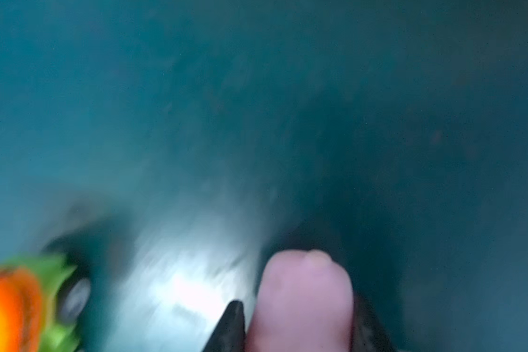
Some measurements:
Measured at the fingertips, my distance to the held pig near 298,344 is 1.8 centimeters.
